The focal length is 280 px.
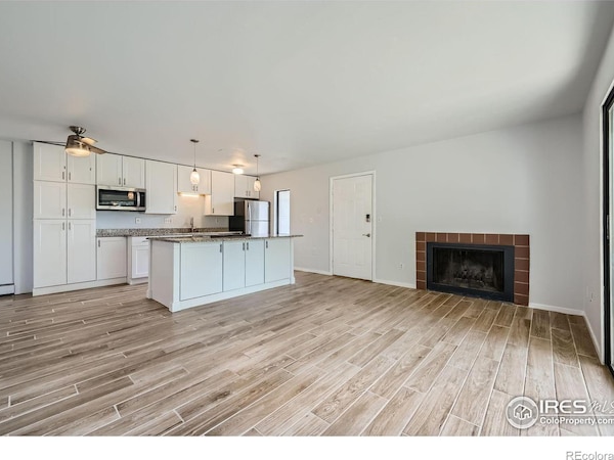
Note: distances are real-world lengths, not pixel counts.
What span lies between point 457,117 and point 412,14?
202 cm

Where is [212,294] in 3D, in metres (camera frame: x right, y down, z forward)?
(-1.31, 0.90, 3.82)

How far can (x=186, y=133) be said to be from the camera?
3.86 m

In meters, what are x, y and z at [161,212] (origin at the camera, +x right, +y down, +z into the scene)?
(-2.95, -0.36, 5.55)

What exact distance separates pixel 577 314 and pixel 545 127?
2.31m

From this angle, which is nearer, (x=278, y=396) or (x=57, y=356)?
(x=278, y=396)

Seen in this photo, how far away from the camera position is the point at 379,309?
3.52 m

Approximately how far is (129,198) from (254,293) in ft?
9.92

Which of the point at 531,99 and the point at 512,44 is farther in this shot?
the point at 531,99

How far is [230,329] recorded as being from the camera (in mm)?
2831

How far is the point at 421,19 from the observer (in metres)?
1.76

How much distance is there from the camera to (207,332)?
2.75 metres

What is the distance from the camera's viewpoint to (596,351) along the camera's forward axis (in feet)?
7.64

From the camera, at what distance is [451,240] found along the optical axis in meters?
4.22

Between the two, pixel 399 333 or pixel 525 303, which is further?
pixel 525 303

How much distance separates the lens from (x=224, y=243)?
3983 millimetres

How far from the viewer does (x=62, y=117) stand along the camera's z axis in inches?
127

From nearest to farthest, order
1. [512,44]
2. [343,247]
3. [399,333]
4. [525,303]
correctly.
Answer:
[512,44]
[399,333]
[525,303]
[343,247]

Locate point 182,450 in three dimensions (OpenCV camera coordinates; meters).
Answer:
(-0.59, 1.04, 1.29)

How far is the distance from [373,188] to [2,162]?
596cm

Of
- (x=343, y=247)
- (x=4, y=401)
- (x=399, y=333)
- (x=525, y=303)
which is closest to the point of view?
(x=4, y=401)

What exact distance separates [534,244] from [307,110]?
3.35 meters

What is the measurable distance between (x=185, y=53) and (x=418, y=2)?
5.36 ft
